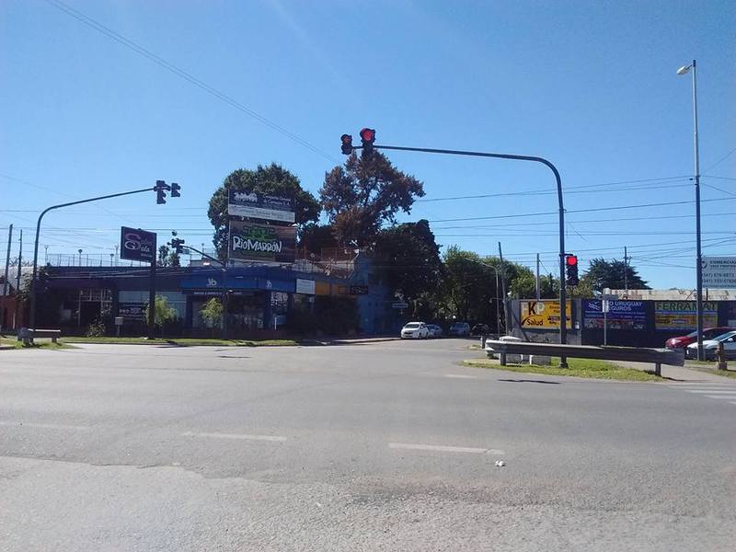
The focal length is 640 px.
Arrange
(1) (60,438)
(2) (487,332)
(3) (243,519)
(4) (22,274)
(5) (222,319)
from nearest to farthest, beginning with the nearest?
(3) (243,519)
(1) (60,438)
(5) (222,319)
(4) (22,274)
(2) (487,332)

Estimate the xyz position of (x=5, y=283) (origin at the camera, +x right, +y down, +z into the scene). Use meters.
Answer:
(-29.47, 0.63, 51.75)

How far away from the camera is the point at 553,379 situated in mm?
17922

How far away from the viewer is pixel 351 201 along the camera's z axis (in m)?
72.1

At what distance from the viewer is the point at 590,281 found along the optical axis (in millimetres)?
79562

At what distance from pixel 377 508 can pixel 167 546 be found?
1859 millimetres

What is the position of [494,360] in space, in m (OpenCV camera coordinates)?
(5.20, 3.46, 26.20)

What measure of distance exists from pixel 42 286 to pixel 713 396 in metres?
51.6

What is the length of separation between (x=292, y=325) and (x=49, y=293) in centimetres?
2093

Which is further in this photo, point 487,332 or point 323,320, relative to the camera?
point 487,332

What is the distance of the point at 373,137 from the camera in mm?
18078

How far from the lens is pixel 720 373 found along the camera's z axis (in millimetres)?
21203

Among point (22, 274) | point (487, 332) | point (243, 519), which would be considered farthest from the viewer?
point (487, 332)

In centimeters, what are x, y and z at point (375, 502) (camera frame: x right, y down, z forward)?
(7, 211, 593)

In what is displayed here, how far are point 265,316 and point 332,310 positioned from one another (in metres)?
9.52

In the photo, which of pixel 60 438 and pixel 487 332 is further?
pixel 487 332

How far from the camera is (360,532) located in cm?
519

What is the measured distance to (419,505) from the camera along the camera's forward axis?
5.86 meters

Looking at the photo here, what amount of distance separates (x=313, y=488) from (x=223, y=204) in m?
65.2

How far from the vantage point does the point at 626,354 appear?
64.6ft

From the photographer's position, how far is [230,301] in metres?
48.3

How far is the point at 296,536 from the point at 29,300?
5410cm

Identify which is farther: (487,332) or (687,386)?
(487,332)
